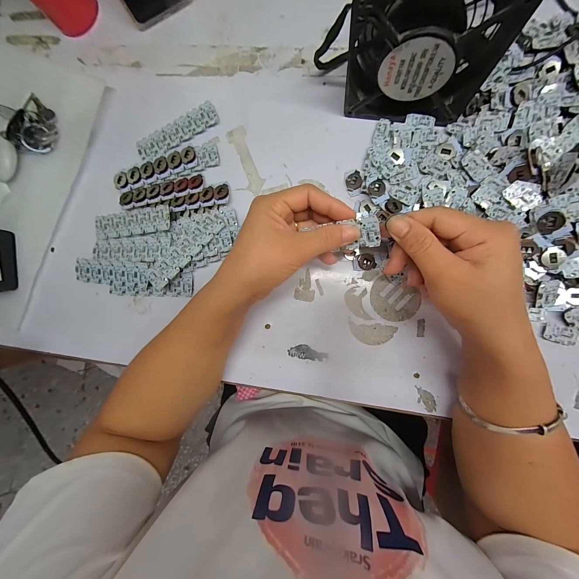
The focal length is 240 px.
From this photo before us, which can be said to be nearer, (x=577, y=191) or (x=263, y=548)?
(x=263, y=548)

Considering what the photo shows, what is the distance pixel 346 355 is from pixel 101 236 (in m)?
0.338

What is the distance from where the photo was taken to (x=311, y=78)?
288 millimetres

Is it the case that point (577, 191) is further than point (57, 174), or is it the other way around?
point (57, 174)

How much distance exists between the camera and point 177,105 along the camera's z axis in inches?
11.98

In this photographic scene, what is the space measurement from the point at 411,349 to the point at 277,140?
0.289 metres

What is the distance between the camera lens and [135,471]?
213mm

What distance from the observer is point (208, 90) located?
0.987ft

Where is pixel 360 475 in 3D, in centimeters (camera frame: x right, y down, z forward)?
(6.4, 16.7, 21.9)

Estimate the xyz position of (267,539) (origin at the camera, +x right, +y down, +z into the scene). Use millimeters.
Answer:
(-15, 164, 160)

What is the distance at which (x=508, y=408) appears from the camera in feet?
0.643

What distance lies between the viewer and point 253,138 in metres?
0.296

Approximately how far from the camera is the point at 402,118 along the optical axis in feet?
0.881

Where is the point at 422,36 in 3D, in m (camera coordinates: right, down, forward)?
(0.103, -0.195, 0.188)

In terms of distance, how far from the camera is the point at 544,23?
25.9 cm

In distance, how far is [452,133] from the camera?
263 millimetres

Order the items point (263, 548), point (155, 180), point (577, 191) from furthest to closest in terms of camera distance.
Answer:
1. point (155, 180)
2. point (577, 191)
3. point (263, 548)

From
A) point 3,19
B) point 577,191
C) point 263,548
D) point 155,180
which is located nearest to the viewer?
point 263,548

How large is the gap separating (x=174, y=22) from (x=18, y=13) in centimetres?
24.3

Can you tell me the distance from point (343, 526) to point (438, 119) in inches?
14.98

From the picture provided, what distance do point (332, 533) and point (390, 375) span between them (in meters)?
0.152

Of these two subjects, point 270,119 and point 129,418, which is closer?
point 129,418

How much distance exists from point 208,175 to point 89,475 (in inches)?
12.27
